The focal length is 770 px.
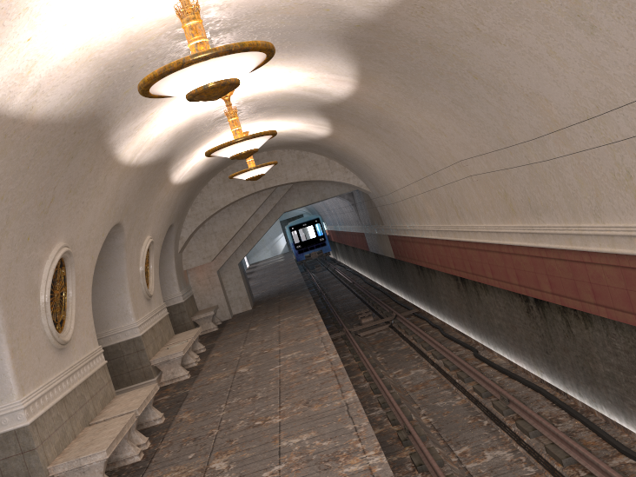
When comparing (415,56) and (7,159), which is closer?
(7,159)

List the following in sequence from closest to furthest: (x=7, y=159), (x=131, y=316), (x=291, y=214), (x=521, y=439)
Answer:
(x=7, y=159) → (x=521, y=439) → (x=131, y=316) → (x=291, y=214)

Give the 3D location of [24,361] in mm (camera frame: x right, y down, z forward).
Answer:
(-2944, 1238, 7564)

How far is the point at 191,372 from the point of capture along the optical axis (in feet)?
45.7

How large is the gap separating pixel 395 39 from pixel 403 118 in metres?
3.33

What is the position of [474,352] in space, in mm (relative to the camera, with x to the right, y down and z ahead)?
(2635, 1920, 13092)

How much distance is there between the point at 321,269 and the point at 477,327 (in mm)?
31381

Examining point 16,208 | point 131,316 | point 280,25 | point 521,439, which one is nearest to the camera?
point 16,208

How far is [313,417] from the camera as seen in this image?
8.23 m

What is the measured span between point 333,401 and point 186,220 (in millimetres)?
11842

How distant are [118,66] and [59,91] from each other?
752 mm

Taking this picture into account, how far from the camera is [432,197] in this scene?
13340mm

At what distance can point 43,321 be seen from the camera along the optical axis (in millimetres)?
8292

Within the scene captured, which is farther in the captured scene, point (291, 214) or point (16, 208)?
point (291, 214)

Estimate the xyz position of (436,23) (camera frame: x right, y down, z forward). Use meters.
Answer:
(0.99, -1.81, 6.59)

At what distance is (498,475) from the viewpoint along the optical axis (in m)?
8.20

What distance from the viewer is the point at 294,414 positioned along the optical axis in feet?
28.3

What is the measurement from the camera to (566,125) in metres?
6.60

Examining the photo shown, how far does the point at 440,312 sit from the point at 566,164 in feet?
33.8

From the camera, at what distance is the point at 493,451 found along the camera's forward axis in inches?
352

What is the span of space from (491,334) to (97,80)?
329 inches

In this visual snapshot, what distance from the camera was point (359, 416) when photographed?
7.73 metres

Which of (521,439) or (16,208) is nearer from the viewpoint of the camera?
(16,208)
